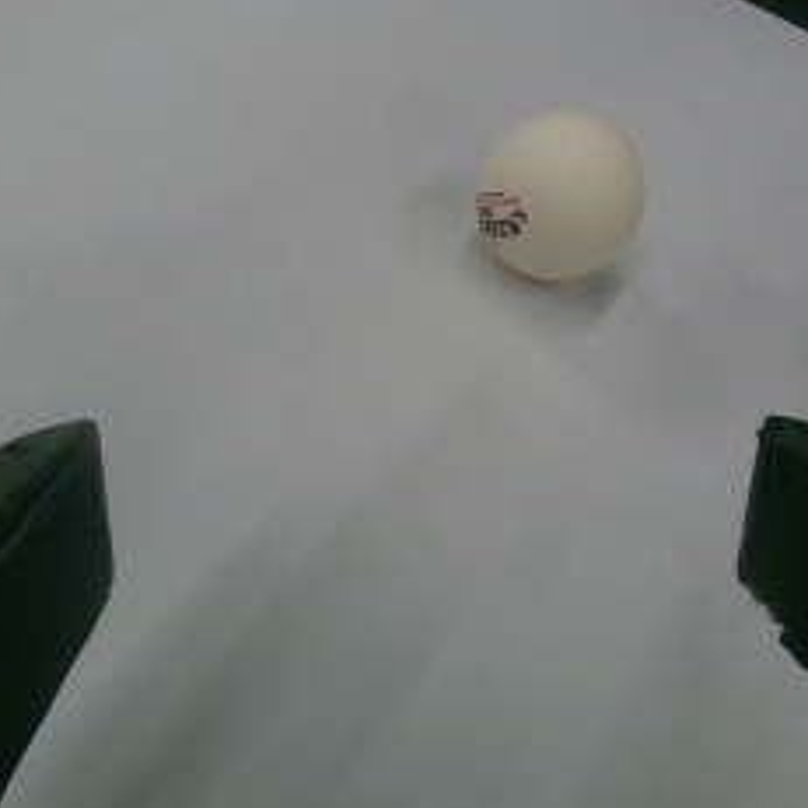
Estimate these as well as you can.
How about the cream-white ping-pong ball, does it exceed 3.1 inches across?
no
